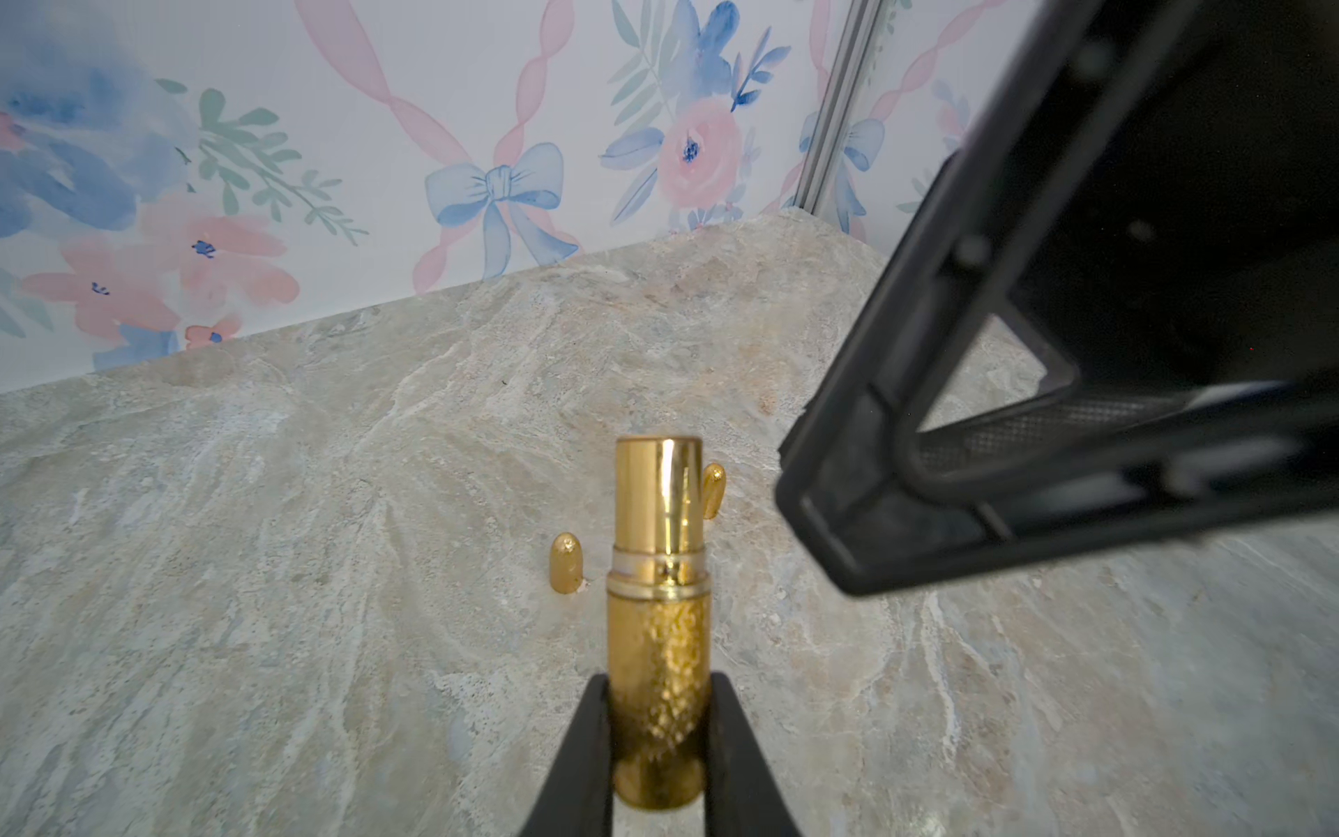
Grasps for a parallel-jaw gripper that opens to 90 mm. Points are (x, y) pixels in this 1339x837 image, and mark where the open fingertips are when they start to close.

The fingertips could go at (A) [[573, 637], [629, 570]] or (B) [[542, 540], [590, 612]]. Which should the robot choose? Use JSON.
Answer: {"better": "B", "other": "misses"}

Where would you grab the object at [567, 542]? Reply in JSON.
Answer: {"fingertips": [[537, 607], [593, 543]]}

